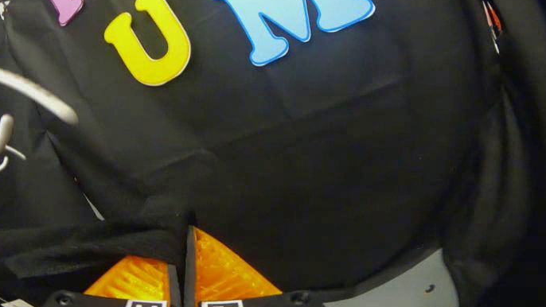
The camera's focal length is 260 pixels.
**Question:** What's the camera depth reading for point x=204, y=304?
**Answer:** About 0.07 metres.

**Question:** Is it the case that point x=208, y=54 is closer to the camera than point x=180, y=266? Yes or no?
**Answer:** No.

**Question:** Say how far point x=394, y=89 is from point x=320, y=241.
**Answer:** About 0.53 metres.

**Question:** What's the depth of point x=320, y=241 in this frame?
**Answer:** About 0.76 metres.

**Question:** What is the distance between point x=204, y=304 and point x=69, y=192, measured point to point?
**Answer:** About 0.99 metres.

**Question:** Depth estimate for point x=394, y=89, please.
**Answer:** About 0.53 metres.

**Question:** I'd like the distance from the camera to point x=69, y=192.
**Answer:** About 0.73 metres.

